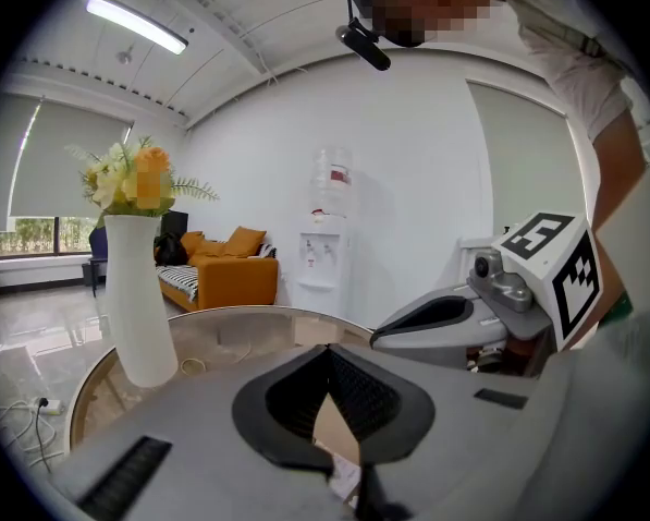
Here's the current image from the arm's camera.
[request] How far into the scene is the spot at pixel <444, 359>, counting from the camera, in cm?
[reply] 8.9
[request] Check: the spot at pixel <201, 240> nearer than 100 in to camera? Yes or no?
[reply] Yes.
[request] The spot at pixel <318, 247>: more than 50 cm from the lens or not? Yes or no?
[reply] Yes.
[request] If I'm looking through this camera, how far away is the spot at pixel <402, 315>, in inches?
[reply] 5.7
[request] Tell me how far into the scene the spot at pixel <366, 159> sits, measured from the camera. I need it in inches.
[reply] 44.5
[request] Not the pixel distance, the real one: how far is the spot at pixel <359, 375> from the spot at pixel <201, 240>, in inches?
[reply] 90.9
